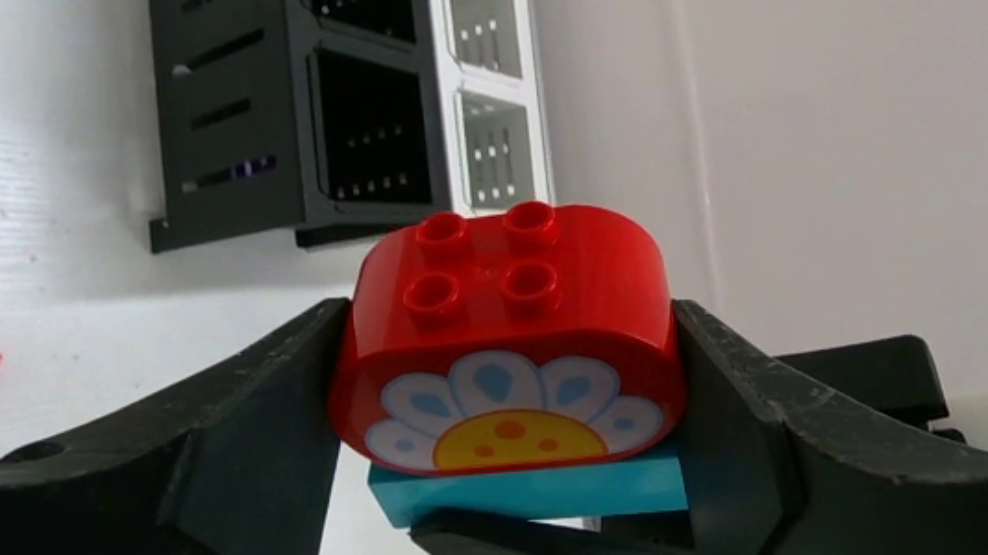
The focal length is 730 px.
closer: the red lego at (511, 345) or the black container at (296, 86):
the red lego
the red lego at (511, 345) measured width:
5.5 centimeters
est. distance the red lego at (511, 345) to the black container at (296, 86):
26.3 centimeters
